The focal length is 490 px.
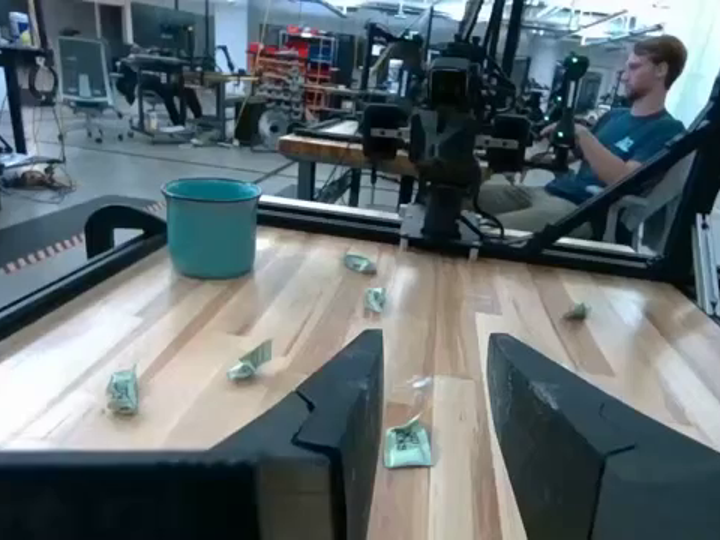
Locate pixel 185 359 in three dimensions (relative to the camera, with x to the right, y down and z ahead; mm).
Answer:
(-147, 76, 424)

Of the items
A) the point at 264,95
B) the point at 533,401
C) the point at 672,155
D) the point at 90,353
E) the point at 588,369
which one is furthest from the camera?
the point at 264,95

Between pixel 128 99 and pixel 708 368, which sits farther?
pixel 128 99

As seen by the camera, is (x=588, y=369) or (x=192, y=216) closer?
(x=588, y=369)

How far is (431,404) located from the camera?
0.390 m

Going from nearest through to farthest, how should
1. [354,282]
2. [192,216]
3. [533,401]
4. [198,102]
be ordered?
1. [533,401]
2. [192,216]
3. [354,282]
4. [198,102]

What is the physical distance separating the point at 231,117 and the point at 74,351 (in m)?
5.476

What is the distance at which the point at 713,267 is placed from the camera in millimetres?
632

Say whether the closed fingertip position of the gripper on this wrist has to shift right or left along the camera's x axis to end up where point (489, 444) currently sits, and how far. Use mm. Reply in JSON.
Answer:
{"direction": "right", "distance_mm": 77}

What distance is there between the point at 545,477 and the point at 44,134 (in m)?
6.017

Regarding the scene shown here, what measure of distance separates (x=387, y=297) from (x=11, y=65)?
4.441 m

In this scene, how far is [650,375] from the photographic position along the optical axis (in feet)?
1.485

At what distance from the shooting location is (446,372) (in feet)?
1.423

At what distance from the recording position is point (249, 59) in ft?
16.655

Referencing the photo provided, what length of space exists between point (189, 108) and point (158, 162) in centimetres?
94.4

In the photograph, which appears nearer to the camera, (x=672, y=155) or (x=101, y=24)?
(x=672, y=155)

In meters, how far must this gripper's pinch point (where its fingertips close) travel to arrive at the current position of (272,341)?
0.344

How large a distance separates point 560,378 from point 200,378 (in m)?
0.367

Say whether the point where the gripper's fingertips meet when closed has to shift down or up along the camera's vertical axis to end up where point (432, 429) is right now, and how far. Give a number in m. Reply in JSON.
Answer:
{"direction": "down", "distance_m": 0.100}

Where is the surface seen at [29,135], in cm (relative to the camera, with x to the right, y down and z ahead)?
(-300.4, -122.4, 465.5)

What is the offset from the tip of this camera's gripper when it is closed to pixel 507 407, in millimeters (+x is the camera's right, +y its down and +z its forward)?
(9, 6, -19)

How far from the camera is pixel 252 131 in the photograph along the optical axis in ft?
17.386

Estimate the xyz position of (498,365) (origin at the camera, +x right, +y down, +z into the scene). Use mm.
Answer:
(28, 19, 96)

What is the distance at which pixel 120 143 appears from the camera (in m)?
5.371

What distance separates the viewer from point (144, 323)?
472mm

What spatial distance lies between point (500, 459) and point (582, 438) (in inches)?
12.01

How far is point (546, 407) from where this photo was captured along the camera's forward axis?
0.072 meters
